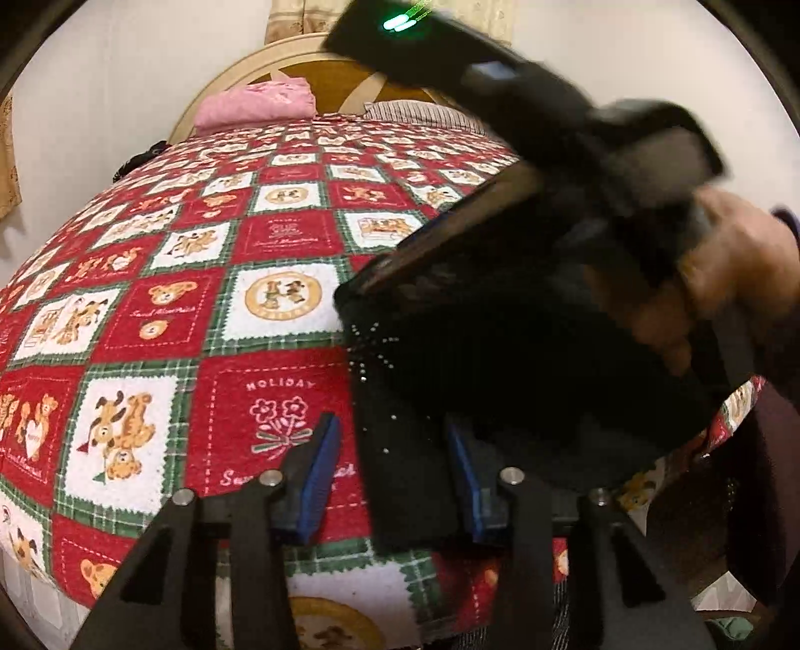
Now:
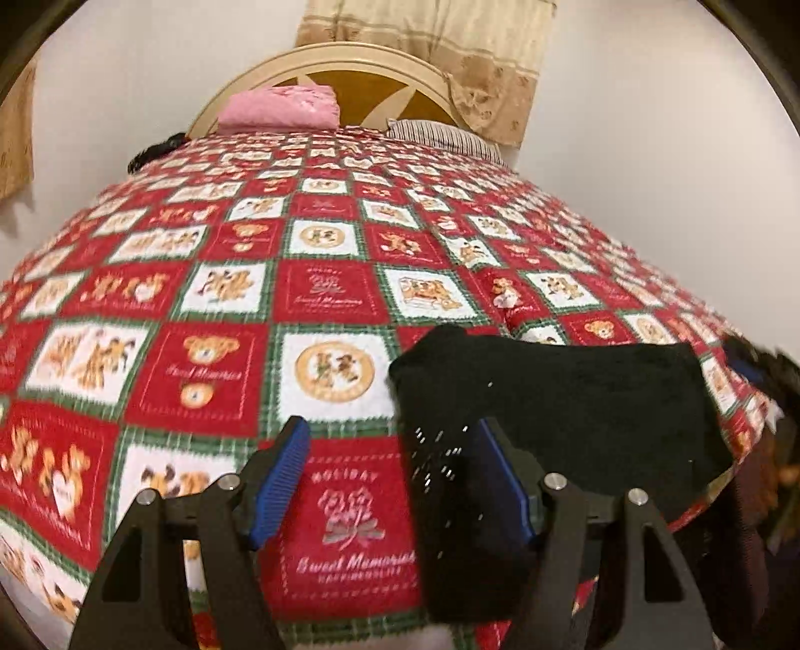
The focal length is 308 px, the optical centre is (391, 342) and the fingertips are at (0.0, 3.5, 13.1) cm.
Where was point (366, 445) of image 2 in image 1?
[305, 355]
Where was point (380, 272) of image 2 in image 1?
[340, 215]
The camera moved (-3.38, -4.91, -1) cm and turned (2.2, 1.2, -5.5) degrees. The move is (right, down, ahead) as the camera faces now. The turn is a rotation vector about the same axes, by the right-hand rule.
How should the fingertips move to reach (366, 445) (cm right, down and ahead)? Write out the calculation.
In image 1: (305, 355)
Lens distortion: small
Corrected for the turn = (305, 355) rotated by (-2.2, -1.2, 5.5) degrees = (296, 358)
Parallax in y = 358 - 445 = -87 px
Pixels from centre = 358 - 342 = 16 px
Depth = (focal length · move down - pixels from centre · move ahead) / parallax = (308 · (-4.91) - 16 · (-1)) / (-87) = (-1512.28 - (-16)) / (-87) = -1496.28 / (-87) = 17.2 cm
Right of the camera ≈ -1.5 cm
Down from the camera ≈ 6.0 cm
From the fingertips = (right, down, depth) - fingertips = (-1.5, 6.0, 17.2) - (0.0, 3.5, 13.1) = (-1.5, 2.5, 4.1) cm
Would the fingertips close on that exact spot? no
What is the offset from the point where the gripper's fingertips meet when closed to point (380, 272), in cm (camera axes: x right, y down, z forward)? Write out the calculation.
In image 1: (340, 215)
Lens distortion: too large to triangulate
Estimated depth ≈ 29.6 cm
Right of the camera = (x - centre x) · depth / focal length = (380 - 391) · 29.6 / 308 = -1.1 cm
Down from the camera = (y - centre y) · depth / focal length = (272 - 342) · 29.6 / 308 = -6.7 cm
From the fingertips = (right, down, depth) - fingertips = (-1.1, -6.7, 29.6) - (0.0, 3.5, 13.1) = (-1.1, -10.2, 16.5) cm
Would the fingertips close on that exact spot? no
